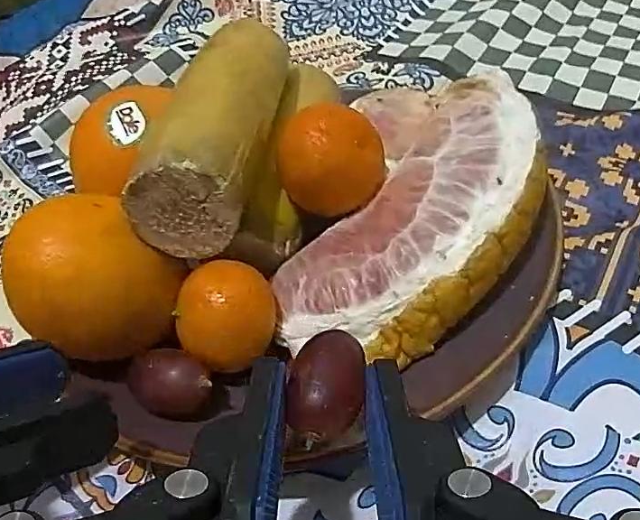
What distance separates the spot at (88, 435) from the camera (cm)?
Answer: Somewhere near 11.6 cm.
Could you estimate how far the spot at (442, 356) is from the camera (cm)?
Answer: Maybe 15.0 cm.
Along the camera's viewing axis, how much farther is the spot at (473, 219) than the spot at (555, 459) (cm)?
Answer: My estimate is 2.0 cm.
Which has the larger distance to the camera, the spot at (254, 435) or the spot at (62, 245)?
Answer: The spot at (62, 245).
